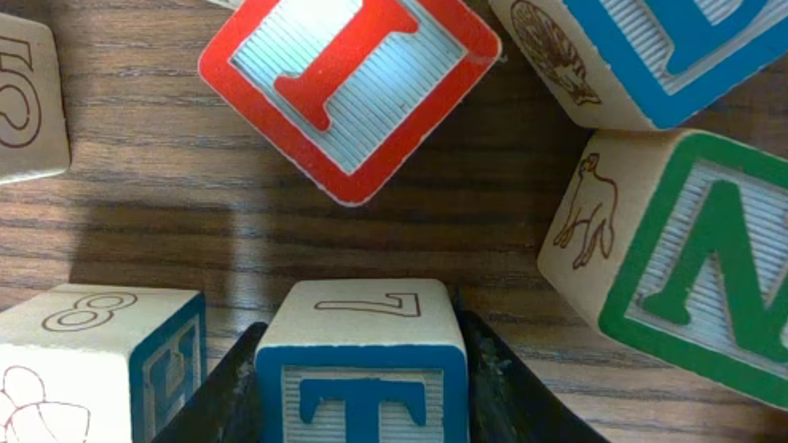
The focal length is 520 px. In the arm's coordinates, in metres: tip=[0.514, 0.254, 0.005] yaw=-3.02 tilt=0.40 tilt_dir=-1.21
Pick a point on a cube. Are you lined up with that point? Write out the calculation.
Cube: pixel (361, 352)
Spot straight below the gripper: (349, 365)
Offset right in the picture ≈ 0.004 m
Offset up in the picture ≈ 0.011 m
Picture right, in the arm's axes = (cos(yaw), sin(yaw)) = (cos(-3.02), sin(-3.02)) = (-0.993, -0.121)
Picture up, in the arm's axes = (-sin(yaw), cos(yaw)) = (0.121, -0.993)
Move = offset right · picture right + offset up · picture up = 0.004 · (-0.993, -0.121) + 0.011 · (0.121, -0.993) = (-0.003, -0.011) m
Target = tip + move = (0.514, 0.254) + (-0.003, -0.011) = (0.511, 0.243) m
Distance to move = √((-0.003)² + (-0.011)²) = 0.011 m
Lined up (within 0.02 m)? 0.011 < 0.02, so yes
